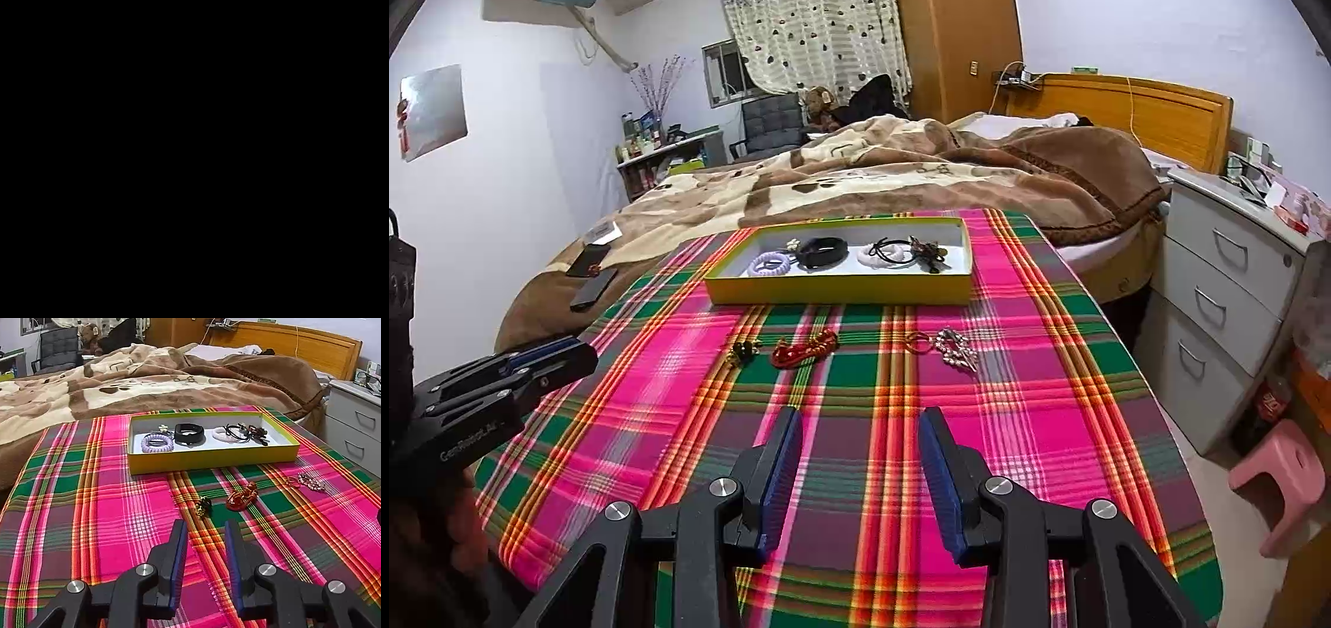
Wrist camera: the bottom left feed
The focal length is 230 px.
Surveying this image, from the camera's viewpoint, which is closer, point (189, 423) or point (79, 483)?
point (79, 483)

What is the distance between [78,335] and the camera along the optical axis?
1.951 m

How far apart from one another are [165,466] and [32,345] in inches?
105.41

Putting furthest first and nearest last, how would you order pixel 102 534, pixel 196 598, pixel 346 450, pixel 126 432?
pixel 346 450
pixel 126 432
pixel 102 534
pixel 196 598

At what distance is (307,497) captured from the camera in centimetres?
29.5

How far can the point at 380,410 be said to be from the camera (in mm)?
663

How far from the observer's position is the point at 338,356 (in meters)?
1.027

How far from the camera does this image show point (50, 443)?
1.288 ft

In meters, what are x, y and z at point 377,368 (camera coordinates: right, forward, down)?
(1.058, 0.877, -0.598)

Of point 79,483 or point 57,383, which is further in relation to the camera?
point 57,383

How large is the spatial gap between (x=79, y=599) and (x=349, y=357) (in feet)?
4.904

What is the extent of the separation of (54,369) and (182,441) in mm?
2115

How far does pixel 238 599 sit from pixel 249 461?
30.1cm

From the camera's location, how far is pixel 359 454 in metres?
0.806

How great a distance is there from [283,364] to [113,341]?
6.431ft

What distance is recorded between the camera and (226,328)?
1.744 metres

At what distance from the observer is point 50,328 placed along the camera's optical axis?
5.971 ft

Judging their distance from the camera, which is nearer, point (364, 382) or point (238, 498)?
point (238, 498)

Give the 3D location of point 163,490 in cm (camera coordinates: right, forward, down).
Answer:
(-3.5, 29.9, 2.3)

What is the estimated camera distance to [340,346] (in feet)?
3.273

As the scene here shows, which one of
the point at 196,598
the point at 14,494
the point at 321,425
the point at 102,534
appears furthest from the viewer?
the point at 321,425

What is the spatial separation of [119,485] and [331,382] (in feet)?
3.230

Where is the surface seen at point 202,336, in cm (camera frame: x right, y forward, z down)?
(9.5, 195.8, -133.3)
